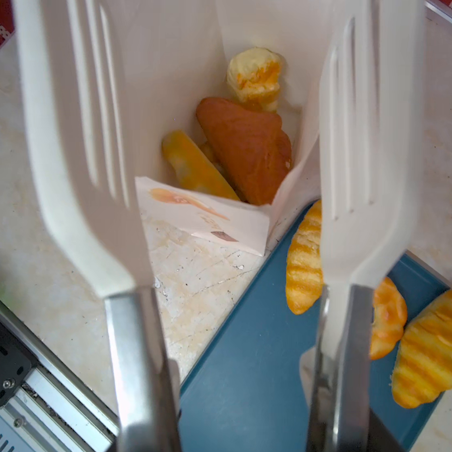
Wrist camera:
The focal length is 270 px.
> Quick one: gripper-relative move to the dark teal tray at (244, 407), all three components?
left: 2 mm; down: 254 mm; forward: 157 mm
